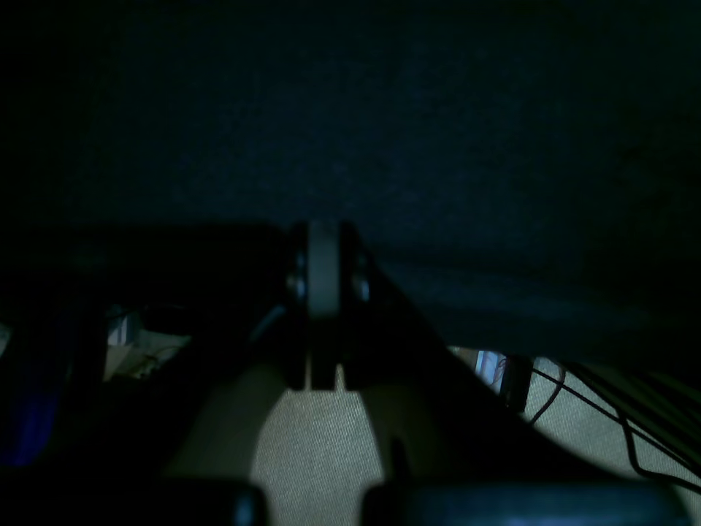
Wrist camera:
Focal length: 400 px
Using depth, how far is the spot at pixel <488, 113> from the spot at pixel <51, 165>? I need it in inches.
5.6in
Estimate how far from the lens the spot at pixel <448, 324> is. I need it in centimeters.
12.9cm
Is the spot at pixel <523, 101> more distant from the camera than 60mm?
yes
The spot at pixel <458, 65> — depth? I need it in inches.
4.7in
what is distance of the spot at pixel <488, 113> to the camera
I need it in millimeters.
121mm
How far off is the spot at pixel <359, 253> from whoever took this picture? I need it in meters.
0.091m
